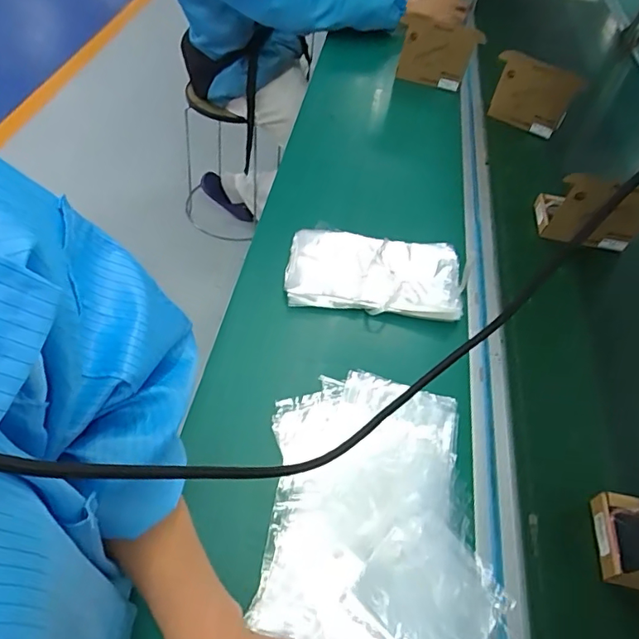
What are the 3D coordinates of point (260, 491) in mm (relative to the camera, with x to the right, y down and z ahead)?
(-56, 162, 488)

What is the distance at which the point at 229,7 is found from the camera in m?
1.178

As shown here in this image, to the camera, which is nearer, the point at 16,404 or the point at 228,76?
the point at 16,404

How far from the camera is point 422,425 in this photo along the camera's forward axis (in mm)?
558

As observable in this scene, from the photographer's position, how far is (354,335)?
624mm

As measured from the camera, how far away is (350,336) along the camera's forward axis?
0.622 metres

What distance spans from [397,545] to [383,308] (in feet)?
0.923

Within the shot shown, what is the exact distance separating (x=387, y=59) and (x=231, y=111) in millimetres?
565

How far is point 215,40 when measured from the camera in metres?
1.312

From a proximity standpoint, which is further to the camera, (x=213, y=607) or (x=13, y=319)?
(x=213, y=607)

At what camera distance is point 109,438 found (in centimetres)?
29.5

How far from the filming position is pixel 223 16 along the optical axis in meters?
1.211

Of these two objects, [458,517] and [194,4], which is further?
[194,4]

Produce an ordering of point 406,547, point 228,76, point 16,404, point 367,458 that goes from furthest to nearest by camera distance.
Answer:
point 228,76 > point 367,458 > point 406,547 > point 16,404

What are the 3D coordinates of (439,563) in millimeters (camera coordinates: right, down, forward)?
(108, 219, 467)

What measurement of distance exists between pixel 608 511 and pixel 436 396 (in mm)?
197

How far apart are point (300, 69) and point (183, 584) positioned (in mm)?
1505

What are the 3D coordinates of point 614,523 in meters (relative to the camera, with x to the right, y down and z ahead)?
(0.285, 0.197, 0.501)

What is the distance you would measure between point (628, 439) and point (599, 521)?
27.3cm

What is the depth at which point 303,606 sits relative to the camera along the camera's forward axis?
43.2 cm

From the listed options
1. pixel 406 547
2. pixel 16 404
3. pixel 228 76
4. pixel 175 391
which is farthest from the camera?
pixel 228 76

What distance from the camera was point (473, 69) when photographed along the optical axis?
40.07 inches

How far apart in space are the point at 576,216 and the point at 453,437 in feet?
1.393
